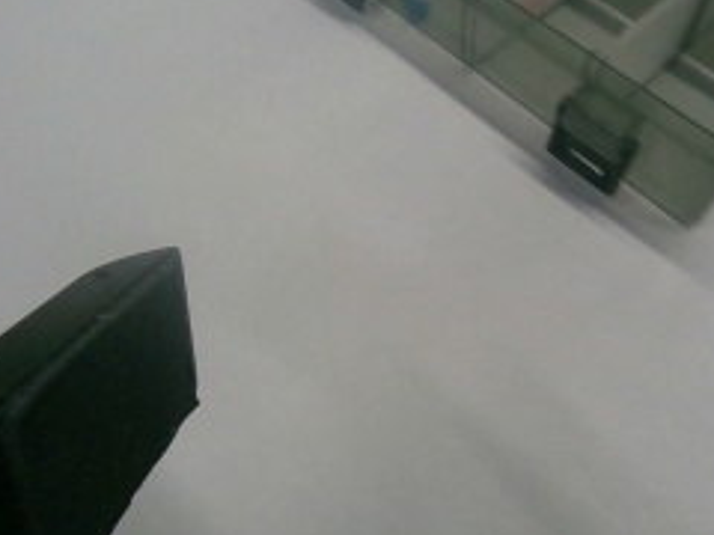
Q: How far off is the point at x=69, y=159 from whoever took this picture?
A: approximately 8.9 inches
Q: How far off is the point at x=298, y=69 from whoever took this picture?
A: approximately 9.3 inches
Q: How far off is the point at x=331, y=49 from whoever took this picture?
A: approximately 9.4 inches
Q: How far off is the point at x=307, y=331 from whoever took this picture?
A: approximately 7.4 inches
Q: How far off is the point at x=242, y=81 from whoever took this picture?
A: approximately 9.2 inches
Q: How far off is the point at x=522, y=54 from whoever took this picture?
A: approximately 7.6 inches
